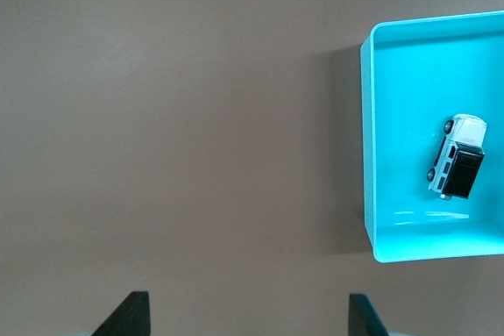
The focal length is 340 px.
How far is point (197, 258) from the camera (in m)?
0.60
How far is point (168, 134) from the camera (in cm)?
54.5
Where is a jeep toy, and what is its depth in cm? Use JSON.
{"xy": [457, 168], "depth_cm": 49.6}
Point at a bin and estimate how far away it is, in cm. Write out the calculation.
Location: (371, 141)
Edges: (455, 16), (462, 256)
Span in the image = sqrt((462 - 455)^2 + (256 - 16)^2) = 240 px
Actual span ≈ 31.7 cm
Depth = focal length * actual span / span in the image = 340 * 31.7 / 240 = 44.9 cm
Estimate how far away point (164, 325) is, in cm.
63.6
